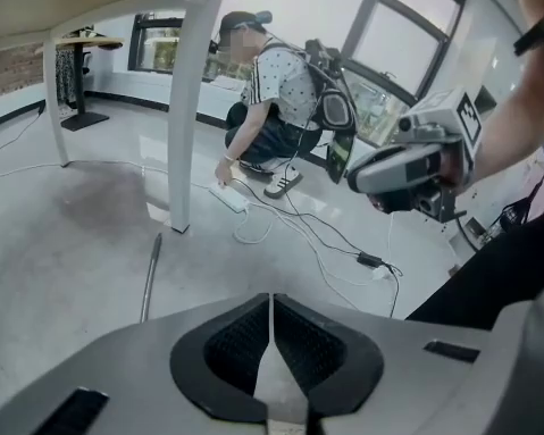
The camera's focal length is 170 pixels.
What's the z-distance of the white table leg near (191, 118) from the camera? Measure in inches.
14.0 inches.
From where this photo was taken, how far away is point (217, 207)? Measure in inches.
30.3 inches.
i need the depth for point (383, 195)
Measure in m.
0.188 metres.
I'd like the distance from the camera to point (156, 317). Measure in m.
0.374 metres.
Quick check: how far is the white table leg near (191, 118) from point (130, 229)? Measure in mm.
463 millimetres.
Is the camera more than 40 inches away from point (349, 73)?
Yep.
